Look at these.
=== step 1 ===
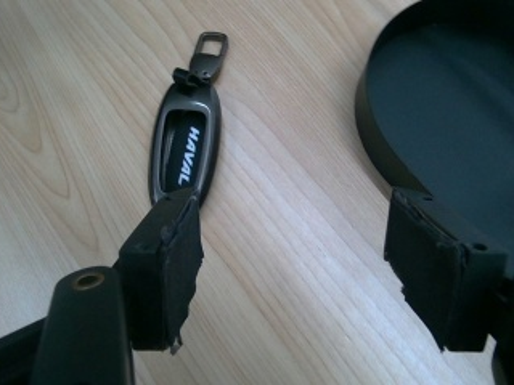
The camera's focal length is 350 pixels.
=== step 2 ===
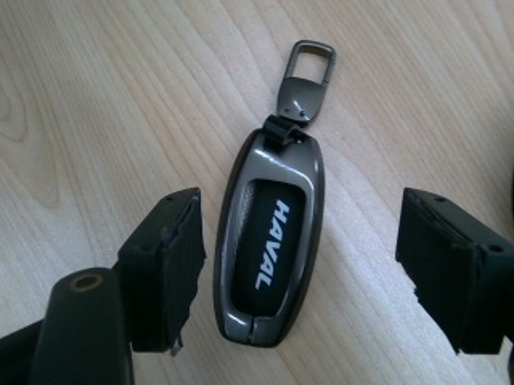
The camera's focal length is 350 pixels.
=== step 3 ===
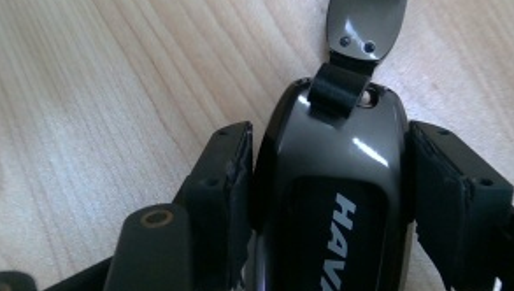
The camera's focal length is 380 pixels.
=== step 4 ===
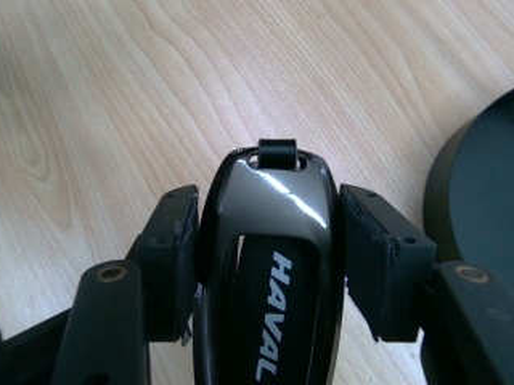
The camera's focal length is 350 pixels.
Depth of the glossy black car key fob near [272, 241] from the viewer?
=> ~8.2 cm
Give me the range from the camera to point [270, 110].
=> ~22.0 cm
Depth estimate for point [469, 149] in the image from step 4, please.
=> ~20.9 cm
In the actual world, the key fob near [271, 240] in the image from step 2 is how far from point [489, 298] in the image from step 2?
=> ~8.2 cm
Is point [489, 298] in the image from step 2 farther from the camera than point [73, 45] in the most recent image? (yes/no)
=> No
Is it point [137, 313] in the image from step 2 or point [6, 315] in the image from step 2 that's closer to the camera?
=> Point [137, 313] in the image from step 2
